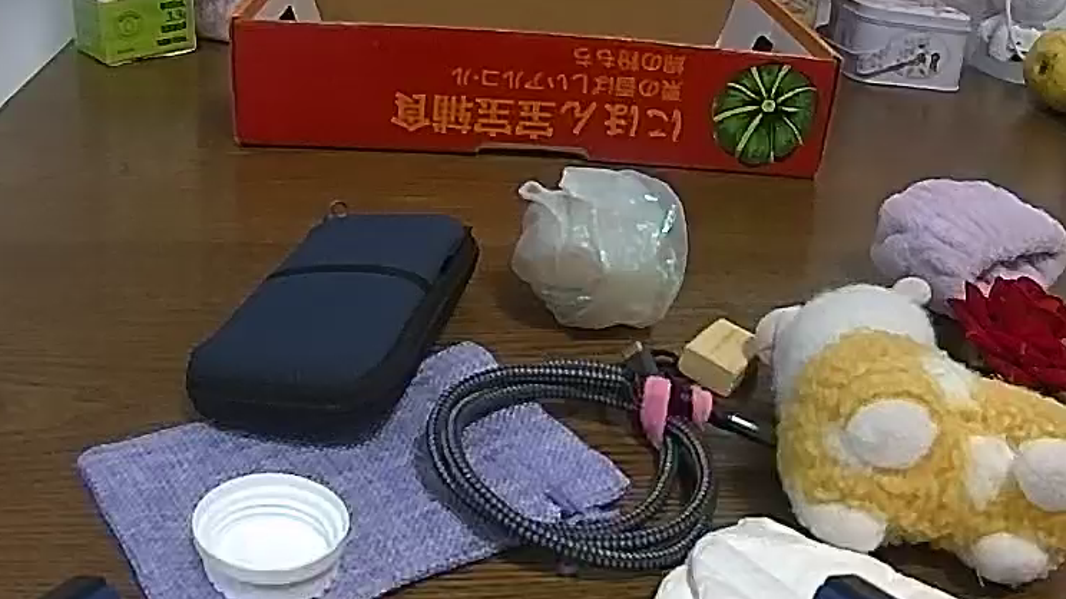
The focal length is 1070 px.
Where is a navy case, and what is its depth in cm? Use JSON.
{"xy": [325, 346], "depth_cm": 33.5}
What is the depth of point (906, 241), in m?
0.43
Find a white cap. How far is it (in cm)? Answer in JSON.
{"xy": [270, 533], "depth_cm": 27.1}
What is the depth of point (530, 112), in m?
0.56
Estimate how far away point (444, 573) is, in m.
0.29
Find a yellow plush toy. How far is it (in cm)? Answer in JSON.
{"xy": [899, 443], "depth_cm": 27.2}
